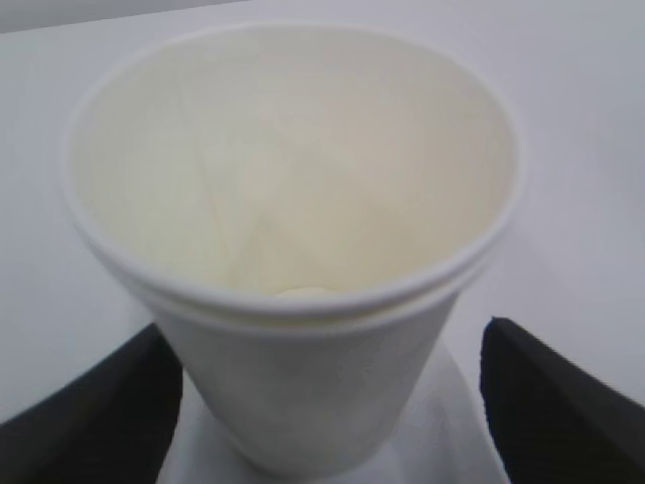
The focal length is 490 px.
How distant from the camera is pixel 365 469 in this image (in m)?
0.128

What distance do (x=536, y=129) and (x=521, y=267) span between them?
0.087 m

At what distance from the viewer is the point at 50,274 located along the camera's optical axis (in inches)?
6.83

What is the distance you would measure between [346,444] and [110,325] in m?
0.088

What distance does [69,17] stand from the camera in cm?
33.5

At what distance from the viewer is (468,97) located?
249 millimetres

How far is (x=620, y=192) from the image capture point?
0.200m

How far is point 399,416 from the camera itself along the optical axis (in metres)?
0.134

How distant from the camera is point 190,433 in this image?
0.135 m

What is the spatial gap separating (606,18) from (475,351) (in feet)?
0.871

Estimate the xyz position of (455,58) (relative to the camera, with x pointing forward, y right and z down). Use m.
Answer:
(0.271, 0.072, -0.091)

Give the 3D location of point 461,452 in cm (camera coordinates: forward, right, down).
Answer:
(13.1, 3.6, 5.9)

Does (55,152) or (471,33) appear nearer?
(55,152)

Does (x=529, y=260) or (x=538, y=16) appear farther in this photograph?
(x=538, y=16)

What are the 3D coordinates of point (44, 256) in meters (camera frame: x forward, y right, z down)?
(0.179, -0.100, 0.011)

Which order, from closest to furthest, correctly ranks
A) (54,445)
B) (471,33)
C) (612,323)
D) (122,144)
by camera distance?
(54,445), (122,144), (612,323), (471,33)

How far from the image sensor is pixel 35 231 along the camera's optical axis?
188mm

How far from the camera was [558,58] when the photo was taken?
0.276 meters

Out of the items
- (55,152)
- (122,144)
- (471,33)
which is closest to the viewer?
(122,144)

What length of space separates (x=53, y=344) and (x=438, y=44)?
0.240 metres

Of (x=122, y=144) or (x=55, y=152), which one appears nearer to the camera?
(x=122, y=144)

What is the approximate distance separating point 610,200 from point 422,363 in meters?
0.111

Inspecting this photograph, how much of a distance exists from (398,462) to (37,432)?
0.295 ft
